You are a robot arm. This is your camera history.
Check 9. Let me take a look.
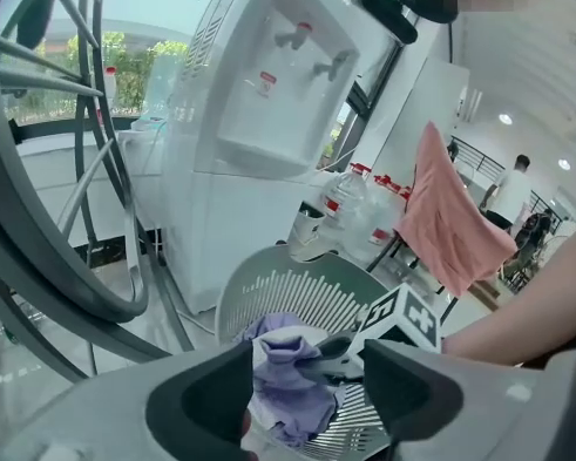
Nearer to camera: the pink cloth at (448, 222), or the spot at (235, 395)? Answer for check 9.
spot at (235, 395)
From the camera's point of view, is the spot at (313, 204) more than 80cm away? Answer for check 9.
Yep.
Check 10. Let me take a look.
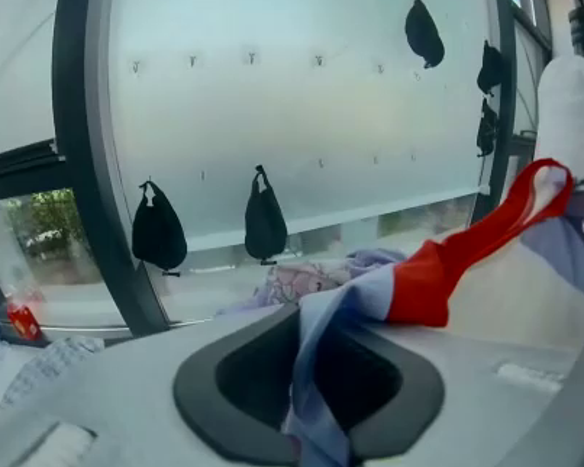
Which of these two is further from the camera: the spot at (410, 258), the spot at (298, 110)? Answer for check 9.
spot at (410, 258)
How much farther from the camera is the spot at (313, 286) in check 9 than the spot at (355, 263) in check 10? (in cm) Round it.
10
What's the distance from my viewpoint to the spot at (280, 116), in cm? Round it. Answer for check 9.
33
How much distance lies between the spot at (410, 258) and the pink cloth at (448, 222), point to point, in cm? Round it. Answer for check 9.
88
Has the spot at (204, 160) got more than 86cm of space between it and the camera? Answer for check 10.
Nope.
